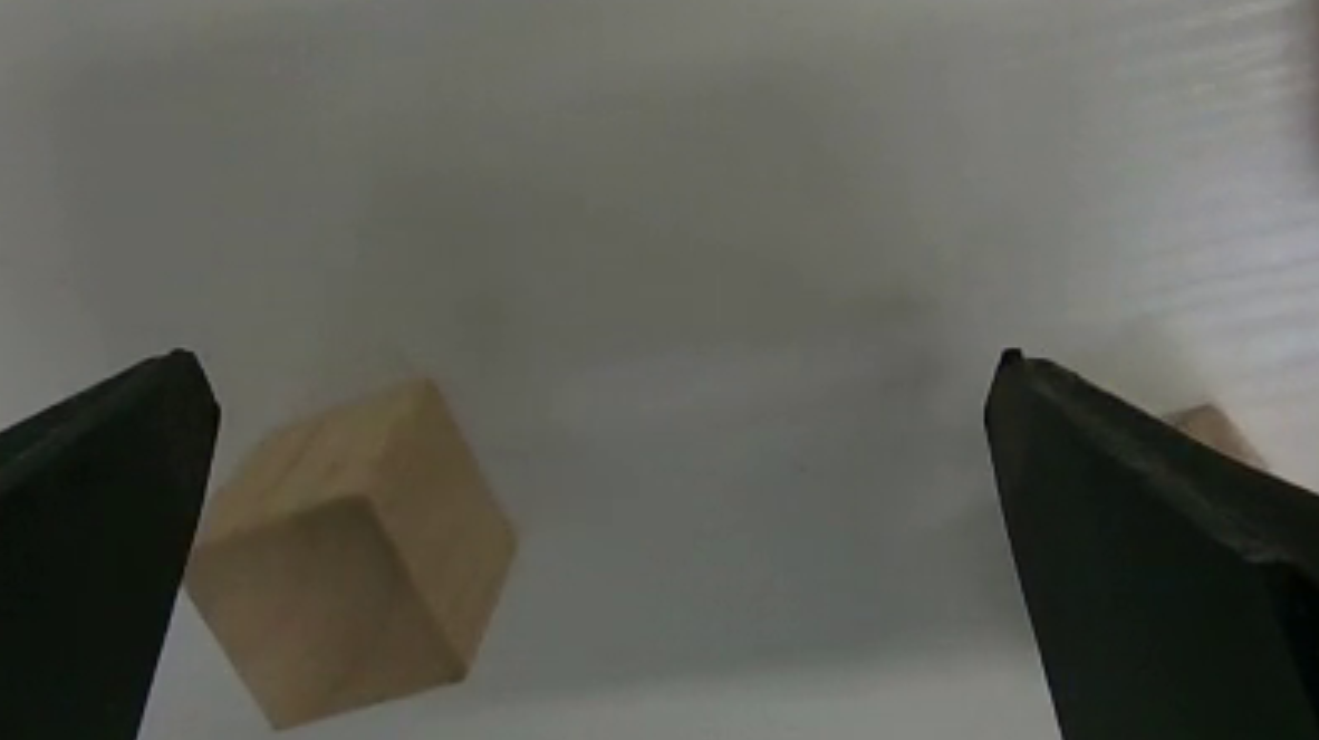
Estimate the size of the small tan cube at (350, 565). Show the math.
True span ≈ 3.9 cm
Endpoints: (219, 635), (488, 492)
Span in the image = √((488 - 219)² + (635 - 492)²) = 305 px
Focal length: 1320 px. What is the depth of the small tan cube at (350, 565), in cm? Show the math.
Depth = focal length × true span / span in the image = 1320 × 3.9 / 305 = 16.9 cm
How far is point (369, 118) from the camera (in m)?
0.172
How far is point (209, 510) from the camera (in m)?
0.173
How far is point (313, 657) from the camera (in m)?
0.167
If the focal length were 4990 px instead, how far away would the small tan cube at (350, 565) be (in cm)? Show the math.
Depth = focal length × true span / span in the image = 4990 × 3.9 / 305 = 63.8 cm
